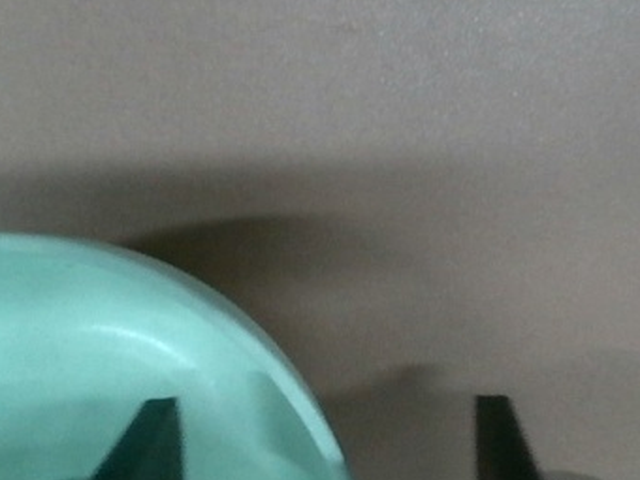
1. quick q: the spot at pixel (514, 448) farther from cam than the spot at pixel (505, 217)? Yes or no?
No.
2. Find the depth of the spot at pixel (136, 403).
188 mm, roughly.
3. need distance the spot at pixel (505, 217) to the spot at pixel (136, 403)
Straight line: 102 mm.
